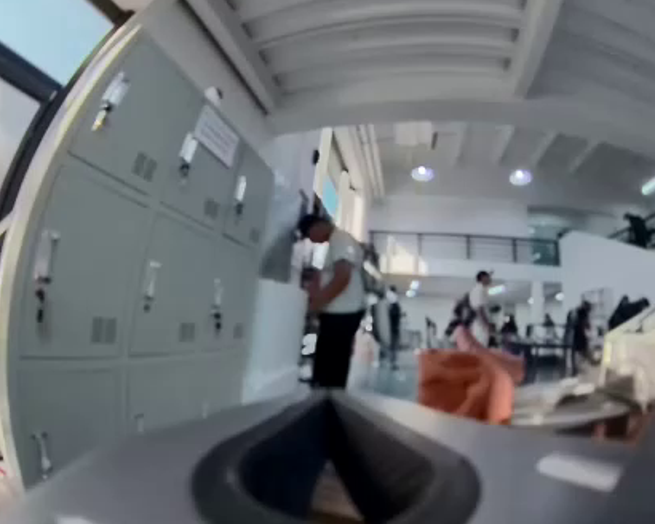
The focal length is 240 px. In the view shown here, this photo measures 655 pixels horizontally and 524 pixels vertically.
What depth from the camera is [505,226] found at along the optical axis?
245.07 inches

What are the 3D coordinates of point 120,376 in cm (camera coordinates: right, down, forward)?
(-55.3, 30.1, 48.4)

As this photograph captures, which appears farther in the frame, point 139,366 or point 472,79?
point 472,79

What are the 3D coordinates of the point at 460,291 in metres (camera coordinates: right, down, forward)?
(3.799, 0.821, 6.338)

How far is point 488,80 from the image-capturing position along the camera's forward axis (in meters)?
1.363

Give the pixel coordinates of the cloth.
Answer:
[481,381]

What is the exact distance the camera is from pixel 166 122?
1.964 feet

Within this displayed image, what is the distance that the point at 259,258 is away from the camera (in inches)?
45.16

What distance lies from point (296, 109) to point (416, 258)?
19.338ft

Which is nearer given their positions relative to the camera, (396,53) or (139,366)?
(139,366)

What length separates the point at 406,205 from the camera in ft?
23.774

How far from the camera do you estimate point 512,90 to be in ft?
4.233

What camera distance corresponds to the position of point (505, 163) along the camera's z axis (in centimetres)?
577.6

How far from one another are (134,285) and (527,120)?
2.486 meters

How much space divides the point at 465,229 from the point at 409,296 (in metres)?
2.624

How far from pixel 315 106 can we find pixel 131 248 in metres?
1.773

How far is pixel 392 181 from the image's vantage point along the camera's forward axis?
723.1cm

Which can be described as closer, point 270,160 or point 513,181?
point 270,160
